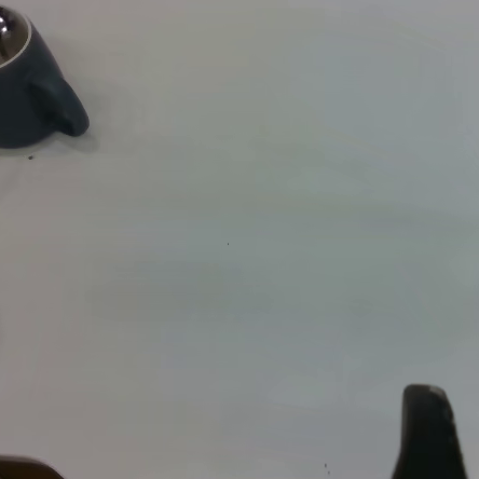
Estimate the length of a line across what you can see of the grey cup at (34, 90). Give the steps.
Physical size ≈ 9.5 cm
Edges: (34, 26), (34, 144)
Size in pixels = 144 - 26 = 118 px
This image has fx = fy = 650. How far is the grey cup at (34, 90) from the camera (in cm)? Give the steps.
Depth = focal length × physical size / size in pixels = 650 × 9.5 / 118 = 52.3 cm
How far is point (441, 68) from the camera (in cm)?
61.1
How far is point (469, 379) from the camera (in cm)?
47.4
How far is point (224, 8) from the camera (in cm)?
63.7
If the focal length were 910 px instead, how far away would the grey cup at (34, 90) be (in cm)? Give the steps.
Depth = focal length × physical size / size in pixels = 910 × 9.5 / 118 = 73.3 cm
